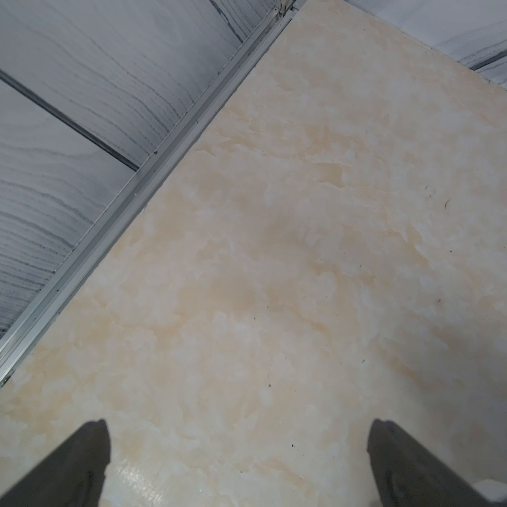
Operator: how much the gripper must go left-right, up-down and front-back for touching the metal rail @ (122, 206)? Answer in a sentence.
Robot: Relative to the jaws and in their own frame, the metal rail @ (122, 206) is 12.2 cm left, 0.1 cm up and 25.6 cm forward.
